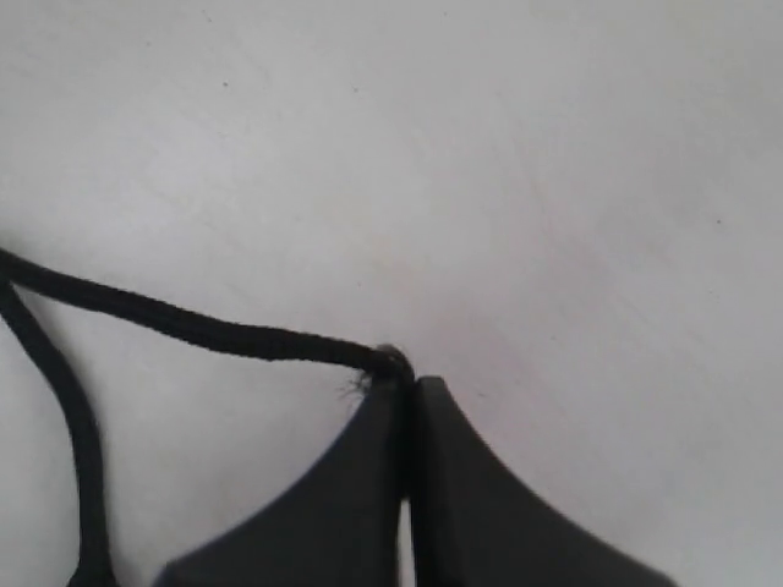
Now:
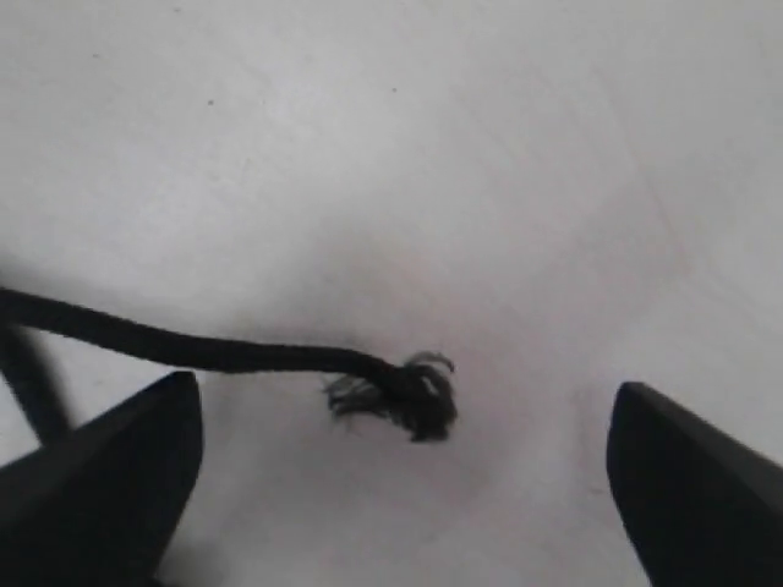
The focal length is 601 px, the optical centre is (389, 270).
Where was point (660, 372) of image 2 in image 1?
[522, 305]
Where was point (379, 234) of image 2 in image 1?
[330, 185]
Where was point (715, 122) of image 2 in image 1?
[569, 133]
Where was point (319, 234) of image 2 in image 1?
[287, 180]
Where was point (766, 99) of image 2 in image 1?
[606, 121]
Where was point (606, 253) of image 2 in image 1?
[490, 217]
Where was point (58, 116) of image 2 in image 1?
[104, 75]
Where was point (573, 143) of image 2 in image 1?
[471, 137]
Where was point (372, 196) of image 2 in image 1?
[327, 158]
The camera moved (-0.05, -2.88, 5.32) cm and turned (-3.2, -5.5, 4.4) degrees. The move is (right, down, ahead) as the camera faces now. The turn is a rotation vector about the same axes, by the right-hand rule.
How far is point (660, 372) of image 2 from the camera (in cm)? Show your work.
Match in image 1: (522, 305)
Lens distortion: small
Corrected for the turn = (522, 305) rotated by (3.2, 5.5, -4.4) degrees = (585, 259)
Parallax in y = 259 - 372 = -113 px
Pixels from centre = 259 - 270 = -11 px
Depth = (focal length * move down - pixels from centre * move ahead) / parallax = (601 * (-2.88) - (-11) * 5.32) / (-113) = (-1730.88 - (-58.52)) / (-113) = -1672.36 / (-113) = 14.8 cm
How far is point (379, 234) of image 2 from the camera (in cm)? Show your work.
Match in image 1: (330, 185)
Lens distortion: small
Corrected for the turn = (330, 185) rotated by (3.2, 5.5, -4.4) degrees = (380, 154)
Parallax in y = 154 - 234 = -80 px
Pixels from centre = 154 - 270 = -116 px
Depth = (focal length * move down - pixels from centre * move ahead) / parallax = (601 * (-2.88) - (-116) * 5.32) / (-80) = (-1730.88 - (-617.12)) / (-80) = -1113.76 / (-80) = 13.9 cm
